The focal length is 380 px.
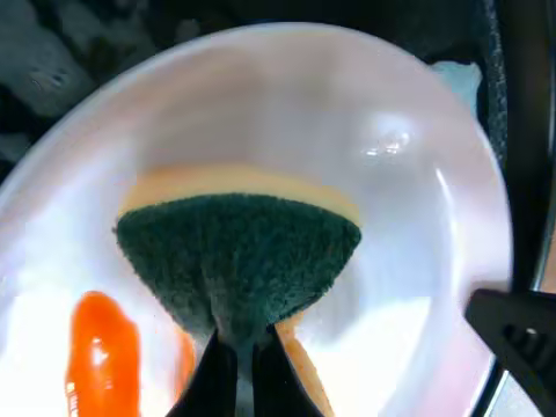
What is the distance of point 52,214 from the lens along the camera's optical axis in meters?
0.094

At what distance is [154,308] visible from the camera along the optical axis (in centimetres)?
11.5

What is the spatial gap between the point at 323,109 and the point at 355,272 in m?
0.064

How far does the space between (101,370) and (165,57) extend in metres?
0.095

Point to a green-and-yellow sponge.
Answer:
[239,257]

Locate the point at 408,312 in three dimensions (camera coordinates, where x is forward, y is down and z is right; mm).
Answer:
(167, 45, 56)

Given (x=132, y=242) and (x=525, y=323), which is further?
(x=525, y=323)

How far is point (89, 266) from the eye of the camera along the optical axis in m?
0.104

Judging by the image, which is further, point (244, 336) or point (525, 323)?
point (525, 323)

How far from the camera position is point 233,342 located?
78 millimetres

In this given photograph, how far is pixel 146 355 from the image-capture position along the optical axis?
0.386 feet

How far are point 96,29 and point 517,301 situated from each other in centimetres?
16.9

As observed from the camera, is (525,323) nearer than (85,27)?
No

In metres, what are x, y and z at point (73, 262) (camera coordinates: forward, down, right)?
(0.101, 0.015, -0.057)

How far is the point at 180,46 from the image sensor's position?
0.103 meters

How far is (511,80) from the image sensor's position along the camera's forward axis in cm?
18.1

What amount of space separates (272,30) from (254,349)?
90 mm

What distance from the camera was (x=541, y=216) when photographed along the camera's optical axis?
198mm
